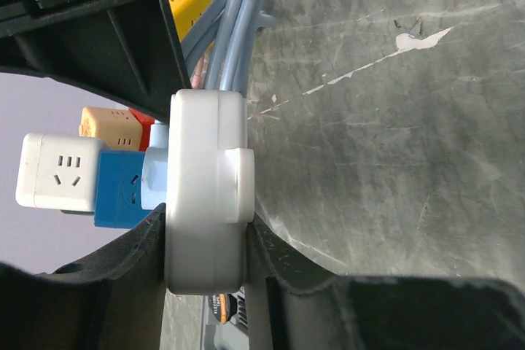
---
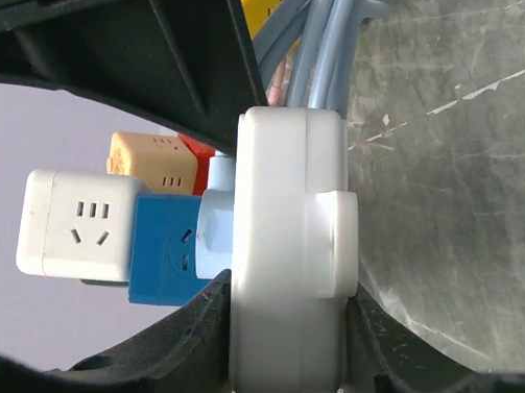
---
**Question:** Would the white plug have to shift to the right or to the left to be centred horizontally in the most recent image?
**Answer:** right

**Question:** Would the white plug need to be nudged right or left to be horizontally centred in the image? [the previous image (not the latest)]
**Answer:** right

